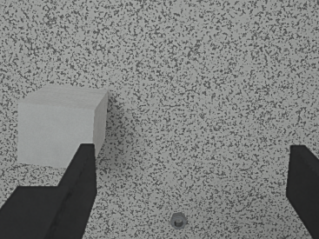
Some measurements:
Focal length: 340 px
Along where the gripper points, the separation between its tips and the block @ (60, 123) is 8.7 cm.
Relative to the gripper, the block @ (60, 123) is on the left.
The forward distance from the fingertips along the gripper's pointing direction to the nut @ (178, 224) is 14.1 cm.
